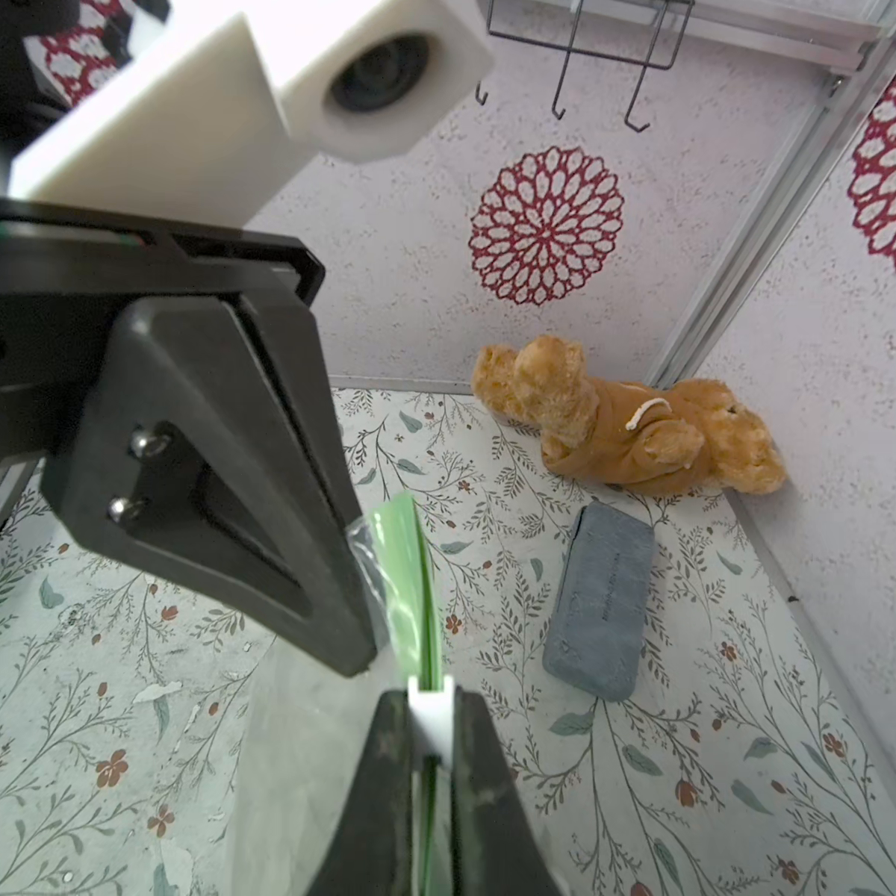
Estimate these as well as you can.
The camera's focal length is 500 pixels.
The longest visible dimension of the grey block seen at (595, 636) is 16.2 cm.
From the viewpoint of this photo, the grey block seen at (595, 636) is 40.2 cm away.
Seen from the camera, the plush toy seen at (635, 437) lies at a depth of 47.7 cm.
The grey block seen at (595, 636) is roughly 7.3 cm across.
